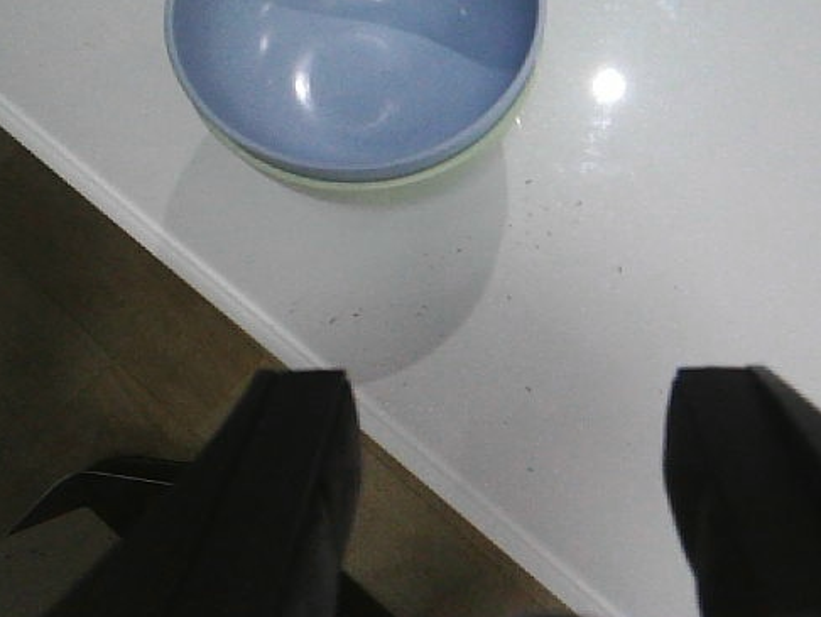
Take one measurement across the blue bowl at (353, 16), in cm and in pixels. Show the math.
True size ≈ 13.2 cm
Edges: (166, 19), (541, 19)
Size in the image = 541 − 166 = 375 px
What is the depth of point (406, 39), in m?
0.357
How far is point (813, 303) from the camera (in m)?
0.331
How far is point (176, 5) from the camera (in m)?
0.297
